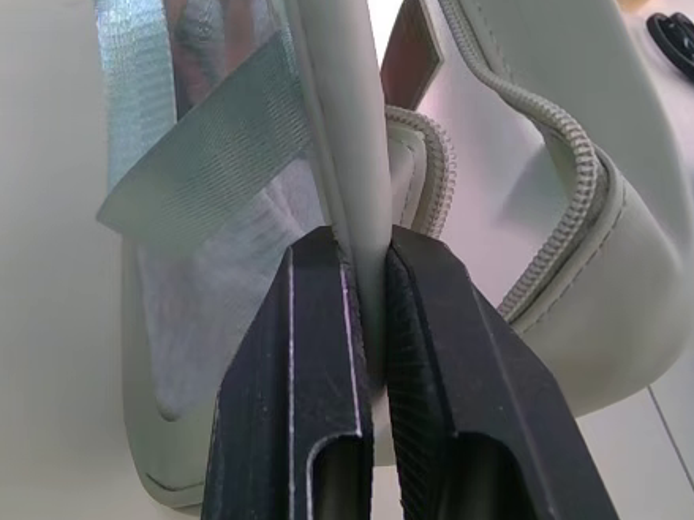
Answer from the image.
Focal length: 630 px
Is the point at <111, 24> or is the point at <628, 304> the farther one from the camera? It's the point at <111, 24>.
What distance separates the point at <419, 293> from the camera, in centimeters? Around 7.4 centimetres.
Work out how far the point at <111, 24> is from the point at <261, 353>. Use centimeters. They're about 16.3 centimetres apart.
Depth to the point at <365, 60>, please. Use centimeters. Somewhere near 8.7 centimetres.
